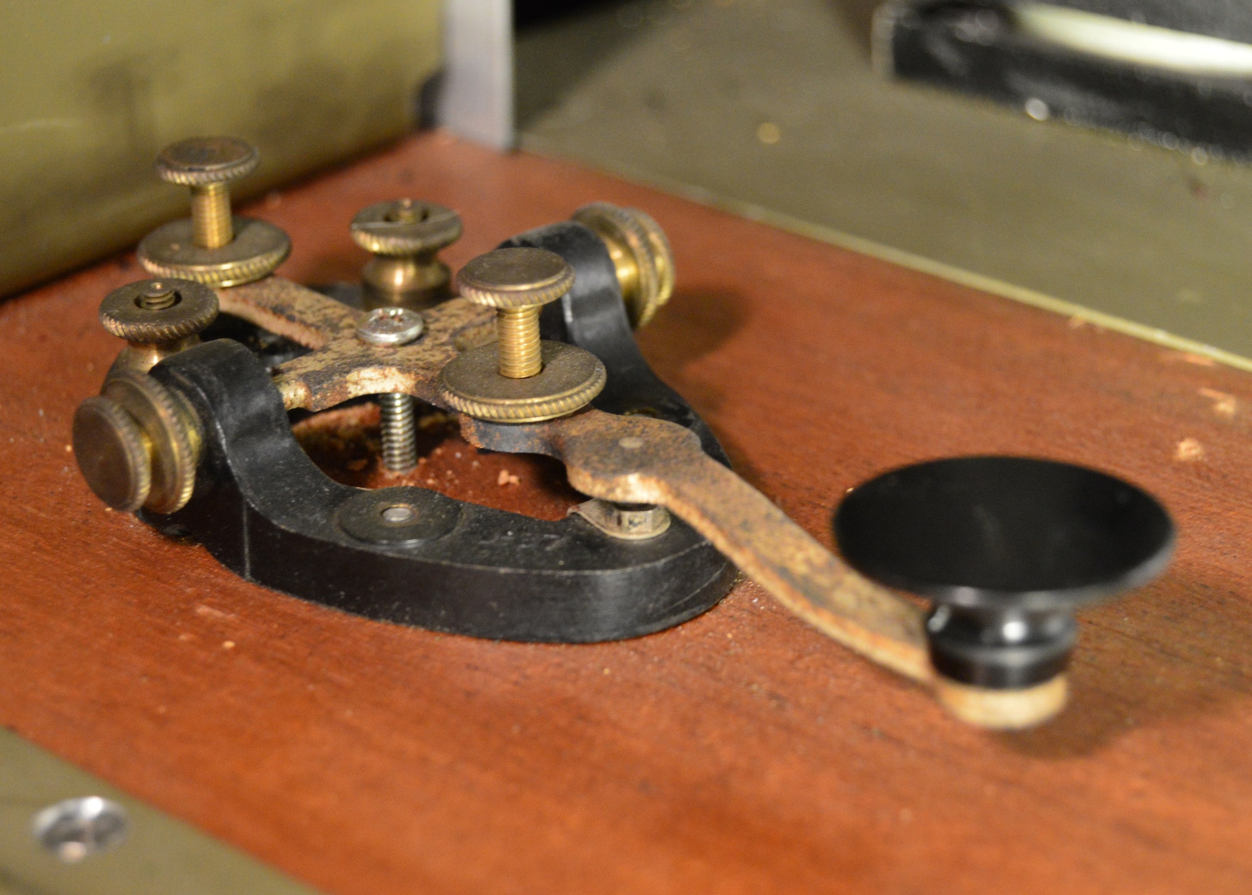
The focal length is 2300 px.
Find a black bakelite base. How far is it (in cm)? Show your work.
Location: (437, 529)
Endpoints: (141, 514), (732, 569)
Apparent span = sqrt((732 - 141)^2 + (569 - 514)^2) = 594 px
Physical span ≈ 6.5 cm
Distance = focal length * physical span / apparent span = 2300 * 6.5 / 594 = 25.2 cm
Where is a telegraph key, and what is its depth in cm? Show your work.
Location: (577, 416)
Endpoints: (104, 319), (1140, 582)
Apparent span = sqrt((1140 - 104)^2 + (582 - 319)^2) = 1069 px
Physical span ≈ 11.6 cm
Distance = focal length * physical span / apparent span = 2300 * 11.6 / 1069 = 25.0 cm
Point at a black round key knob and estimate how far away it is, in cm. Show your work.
Location: (1003, 554)
Endpoints: (840, 549), (1165, 562)
Apparent span = sqrt((1165 - 840)^2 + (562 - 549)^2) = 325 px
Physical span ≈ 3.1 cm
Distance = focal length * physical span / apparent span = 2300 * 3.1 / 325 = 21.9 cm
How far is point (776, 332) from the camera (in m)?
0.327
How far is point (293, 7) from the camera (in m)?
0.355
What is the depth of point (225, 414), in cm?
25.0
